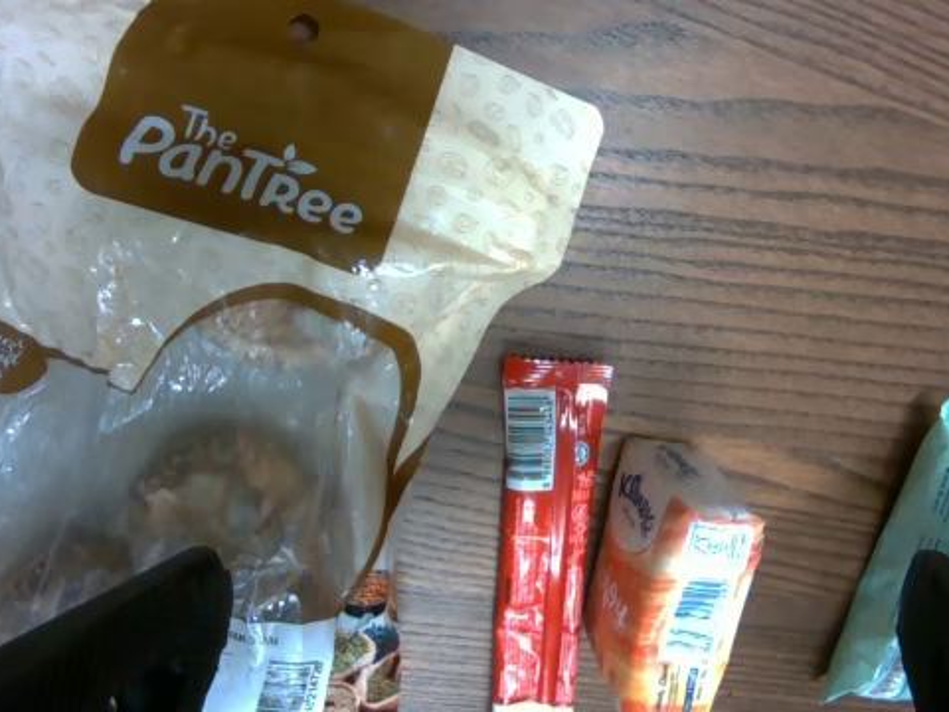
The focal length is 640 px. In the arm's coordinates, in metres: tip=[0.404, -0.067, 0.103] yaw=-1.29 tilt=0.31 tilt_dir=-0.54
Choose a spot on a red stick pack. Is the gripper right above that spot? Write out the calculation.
Red stick pack: at (552, 388)
Spot straight below the gripper: (472, 382)
Gap right in the image ≈ 0.023 m
Gap up in the image ≈ -0.001 m
Image right, in the arm's axes = (cos(yaw), sin(yaw)) = (cos(-1.29), sin(-1.29)) = (0.277, -0.961)
Image up, in the arm's axes = (-sin(yaw), cos(yaw)) = (0.961, 0.277)
Move = gap right · image right + gap up · image up = 0.023 · (0.277, -0.961) + (-0.001) · (0.961, 0.277) = (0.005, -0.022) m
Target = tip + move = (0.404, -0.067) + (0.005, -0.022) = (0.409, -0.089) m
Distance to move = √(0.005² + (-0.022)²) = 0.023 m
Lined up (within 0.02 m)? 0.023 ≥ 0.02, so no
